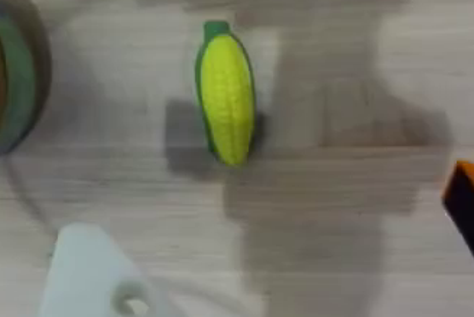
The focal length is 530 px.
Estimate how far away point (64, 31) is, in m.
0.373
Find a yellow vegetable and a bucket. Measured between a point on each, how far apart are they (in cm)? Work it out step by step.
Yellow vegetable: at (226, 93), depth ≈ 32.9 cm
Bucket: at (15, 65), depth ≈ 31.6 cm
Offset across the image ≈ 12.8 cm
Depth offset = 32.9 - 31.6 = 1.3 cm
Distance = √(offset across the image² + depth offset²) = √(12.8² + 1.3²) = 12.9 cm
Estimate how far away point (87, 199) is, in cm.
38.5
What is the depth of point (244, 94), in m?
0.332
